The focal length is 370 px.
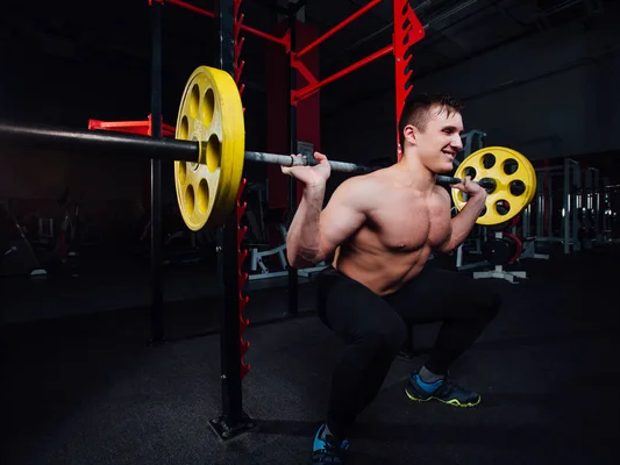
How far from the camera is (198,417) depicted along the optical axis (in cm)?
112

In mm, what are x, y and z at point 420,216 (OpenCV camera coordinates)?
(335, -48, 1127)

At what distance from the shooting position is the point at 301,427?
1078 mm

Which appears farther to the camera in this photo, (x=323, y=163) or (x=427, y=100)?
(x=427, y=100)

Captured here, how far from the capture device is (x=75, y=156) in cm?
782

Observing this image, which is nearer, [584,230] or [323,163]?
[323,163]

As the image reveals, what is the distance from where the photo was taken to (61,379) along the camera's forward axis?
1.37m

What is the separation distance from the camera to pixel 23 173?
7175mm

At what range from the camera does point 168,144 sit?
2.42 ft

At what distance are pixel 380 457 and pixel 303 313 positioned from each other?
136 cm

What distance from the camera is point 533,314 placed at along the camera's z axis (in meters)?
2.29

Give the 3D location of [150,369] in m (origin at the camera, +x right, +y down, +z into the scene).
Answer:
(-0.66, 0.56, 1.48)

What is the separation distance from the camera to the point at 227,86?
737mm

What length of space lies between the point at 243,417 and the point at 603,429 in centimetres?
102

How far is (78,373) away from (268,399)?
2.63 ft

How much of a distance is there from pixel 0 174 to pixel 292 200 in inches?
302

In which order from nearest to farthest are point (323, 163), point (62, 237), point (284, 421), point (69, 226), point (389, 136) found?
point (323, 163), point (284, 421), point (62, 237), point (69, 226), point (389, 136)

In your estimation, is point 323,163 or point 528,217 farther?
point 528,217

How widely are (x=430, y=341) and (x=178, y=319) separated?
1461 mm

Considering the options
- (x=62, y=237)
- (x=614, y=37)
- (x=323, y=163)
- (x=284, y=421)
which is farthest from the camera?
(x=614, y=37)

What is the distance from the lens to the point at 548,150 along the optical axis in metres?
6.22

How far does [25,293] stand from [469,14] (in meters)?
6.68

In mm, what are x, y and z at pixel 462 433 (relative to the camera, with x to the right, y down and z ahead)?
(428, 565, 1046)
